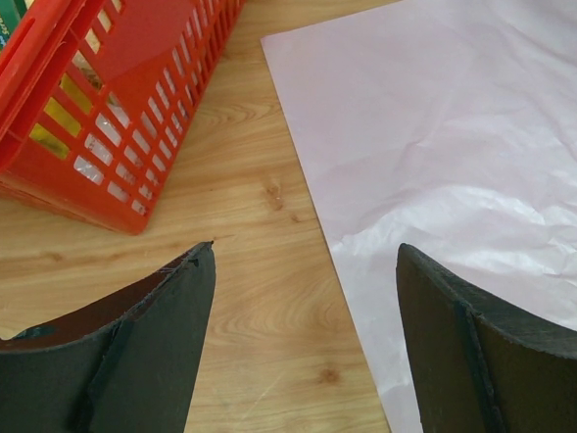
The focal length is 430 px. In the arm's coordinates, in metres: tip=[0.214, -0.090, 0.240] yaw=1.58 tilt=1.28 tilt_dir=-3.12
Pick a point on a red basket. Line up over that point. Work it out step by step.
Red basket: at (63, 139)
Spot straight below the gripper: (313, 323)
Gap right in the image ~ -0.133 m
Gap up in the image ~ 0.077 m
Image right, in the arm's axes = (cos(yaw), sin(yaw)) = (cos(1.58), sin(1.58)) = (-0.009, 1.000)
Image up, in the arm's axes = (-sin(yaw), cos(yaw)) = (-1.000, -0.009)
Move = gap right * image right + gap up * image up = -0.133 * (-0.009, 1.000) + 0.077 * (-1.000, -0.009) = (-0.076, -0.134) m
Goal = tip + move = (0.214, -0.090) + (-0.076, -0.134) = (0.138, -0.224) m
Length of the move = sqrt((-0.076)**2 + (-0.134)**2) = 0.154 m
Lined up already (within 0.02 m)? 0.154 >= 0.02, so no
